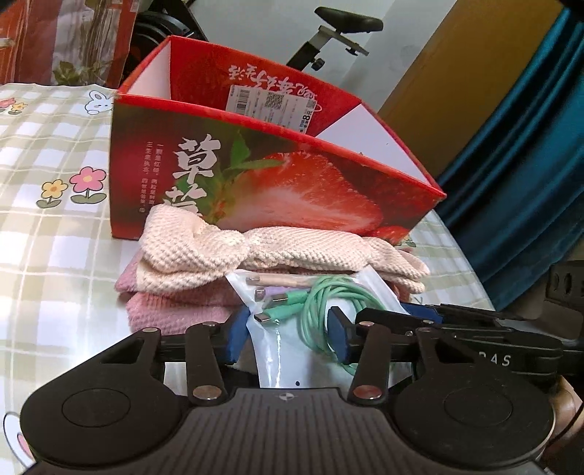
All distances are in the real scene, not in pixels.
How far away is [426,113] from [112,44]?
3.229 ft

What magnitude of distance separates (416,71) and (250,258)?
746 millimetres

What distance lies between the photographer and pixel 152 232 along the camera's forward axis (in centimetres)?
15.6

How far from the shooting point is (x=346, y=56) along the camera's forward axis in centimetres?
103.4

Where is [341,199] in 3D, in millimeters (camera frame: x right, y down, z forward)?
(45, -40, 224)

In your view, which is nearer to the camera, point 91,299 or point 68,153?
point 91,299

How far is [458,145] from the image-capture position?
73.0 cm

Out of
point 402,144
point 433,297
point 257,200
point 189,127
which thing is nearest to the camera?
point 189,127

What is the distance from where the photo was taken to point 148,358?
72mm

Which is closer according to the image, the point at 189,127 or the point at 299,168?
the point at 189,127

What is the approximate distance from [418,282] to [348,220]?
0.097m

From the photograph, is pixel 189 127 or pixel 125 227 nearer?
pixel 189 127

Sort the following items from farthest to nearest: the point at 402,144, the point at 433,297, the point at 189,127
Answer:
the point at 433,297
the point at 402,144
the point at 189,127

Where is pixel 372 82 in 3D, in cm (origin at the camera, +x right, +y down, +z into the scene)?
(33.5, -65.5, 90.3)

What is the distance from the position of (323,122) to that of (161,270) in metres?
0.352

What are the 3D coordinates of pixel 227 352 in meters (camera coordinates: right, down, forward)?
(-0.022, 0.039, 0.095)

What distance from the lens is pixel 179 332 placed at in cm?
17.2

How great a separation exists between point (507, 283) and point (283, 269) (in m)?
0.555

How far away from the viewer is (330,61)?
1060mm

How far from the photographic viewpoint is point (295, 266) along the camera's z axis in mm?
206

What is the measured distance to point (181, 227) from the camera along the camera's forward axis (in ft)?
0.553

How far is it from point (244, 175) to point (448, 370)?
165 mm

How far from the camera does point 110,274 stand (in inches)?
7.10
